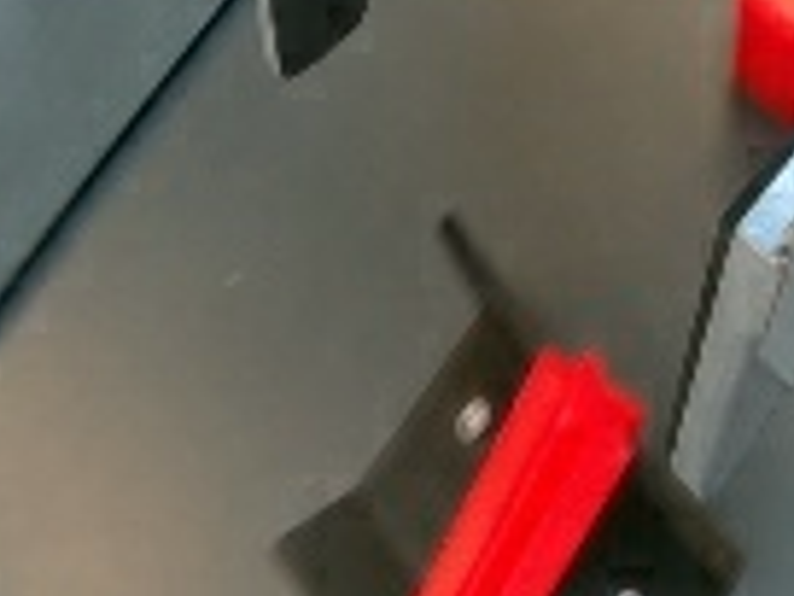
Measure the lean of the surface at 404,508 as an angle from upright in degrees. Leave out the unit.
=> 88
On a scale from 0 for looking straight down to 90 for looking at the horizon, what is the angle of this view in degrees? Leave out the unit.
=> 26
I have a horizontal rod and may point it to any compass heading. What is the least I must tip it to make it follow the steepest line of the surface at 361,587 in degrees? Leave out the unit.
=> 51
